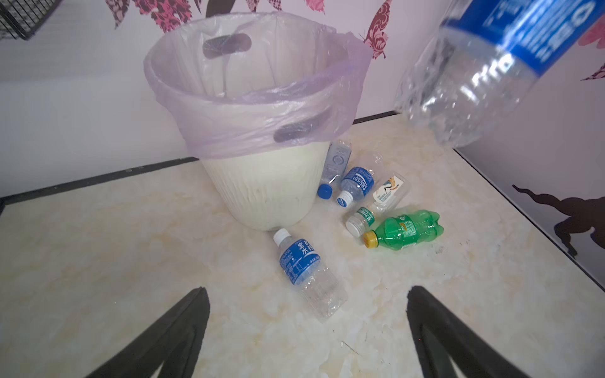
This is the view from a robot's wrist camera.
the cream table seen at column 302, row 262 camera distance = no cream table in view
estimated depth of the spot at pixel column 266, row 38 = 39.1 cm
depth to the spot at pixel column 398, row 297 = 39.0 cm
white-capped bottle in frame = yes
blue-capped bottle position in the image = column 334, row 167
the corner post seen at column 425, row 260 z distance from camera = no corner post in this image
